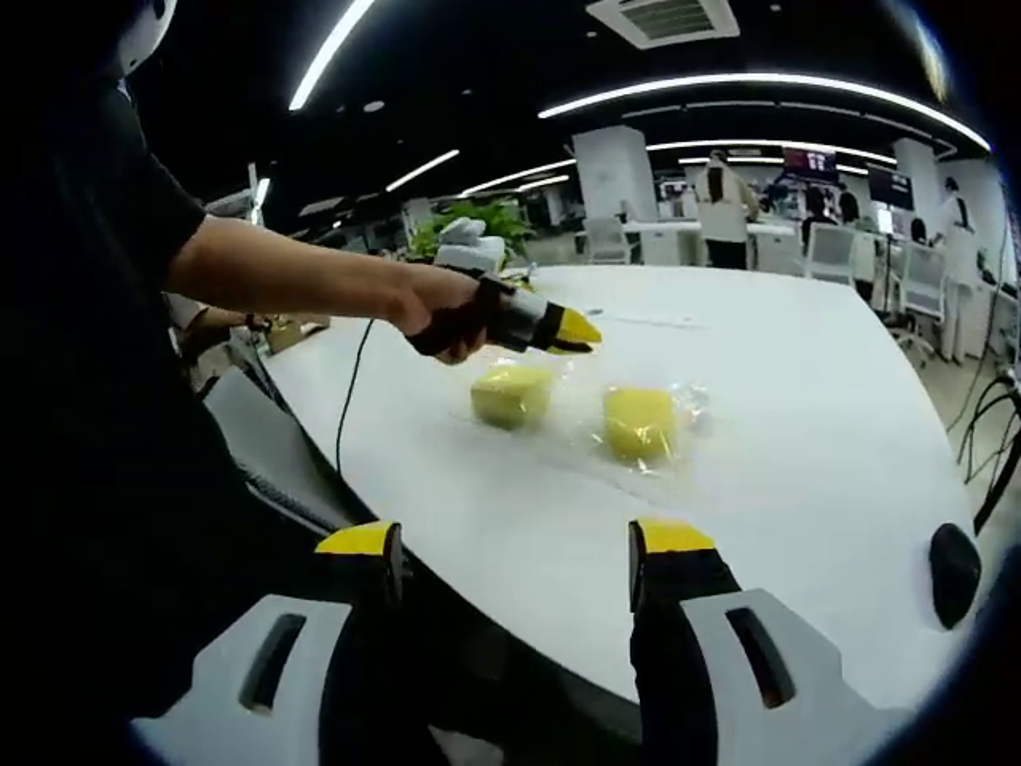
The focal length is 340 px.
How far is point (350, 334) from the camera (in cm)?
112.1
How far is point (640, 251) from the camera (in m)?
3.11
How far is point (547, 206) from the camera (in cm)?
517.4
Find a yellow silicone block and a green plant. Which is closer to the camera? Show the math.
Yellow silicone block: at (512, 391), depth ≈ 39.2 cm
Green plant: at (504, 224), depth ≈ 93.7 cm
Depths: 39.2 < 93.7
Closer to the camera: yellow silicone block
